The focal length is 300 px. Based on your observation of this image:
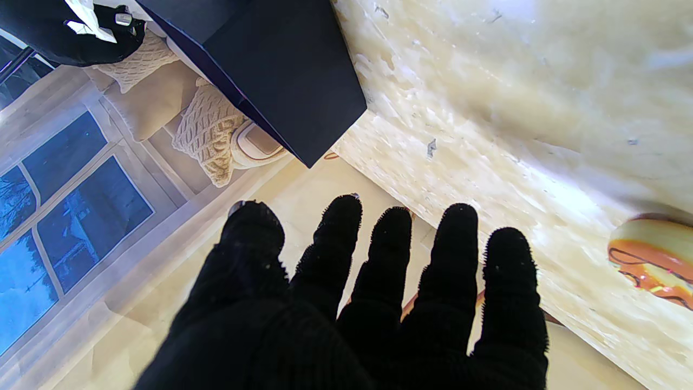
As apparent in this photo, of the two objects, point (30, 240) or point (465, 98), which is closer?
point (465, 98)

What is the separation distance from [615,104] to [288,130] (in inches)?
6.83

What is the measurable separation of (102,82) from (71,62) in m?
0.71

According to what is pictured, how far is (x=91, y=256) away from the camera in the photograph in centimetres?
56.8

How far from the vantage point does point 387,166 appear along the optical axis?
0.37 metres

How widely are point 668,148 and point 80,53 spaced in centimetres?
48.1

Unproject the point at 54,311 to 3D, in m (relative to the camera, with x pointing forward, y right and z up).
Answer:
(0.537, -0.533, -0.205)

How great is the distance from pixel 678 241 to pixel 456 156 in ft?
0.41

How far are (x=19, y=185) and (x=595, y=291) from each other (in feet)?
3.76

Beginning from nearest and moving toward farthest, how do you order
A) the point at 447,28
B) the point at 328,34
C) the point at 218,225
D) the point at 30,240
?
the point at 447,28 → the point at 328,34 → the point at 218,225 → the point at 30,240

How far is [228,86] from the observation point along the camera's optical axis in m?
0.29

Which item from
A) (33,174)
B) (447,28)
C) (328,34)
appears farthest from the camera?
(33,174)

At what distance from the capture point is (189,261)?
523 millimetres

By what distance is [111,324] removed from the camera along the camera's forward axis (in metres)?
0.50

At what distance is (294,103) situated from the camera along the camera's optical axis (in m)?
0.20

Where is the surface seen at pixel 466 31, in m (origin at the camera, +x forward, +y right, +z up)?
(0.124, 0.052, 0.071)

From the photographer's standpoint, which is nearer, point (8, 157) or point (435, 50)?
point (435, 50)

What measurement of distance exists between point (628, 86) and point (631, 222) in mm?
70

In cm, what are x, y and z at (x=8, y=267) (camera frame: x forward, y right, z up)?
(60.9, -70.6, -14.2)

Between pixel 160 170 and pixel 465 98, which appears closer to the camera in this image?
pixel 465 98

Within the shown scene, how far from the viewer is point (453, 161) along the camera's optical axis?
0.23 m

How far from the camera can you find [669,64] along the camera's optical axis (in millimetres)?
82

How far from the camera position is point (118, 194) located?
2.013 ft
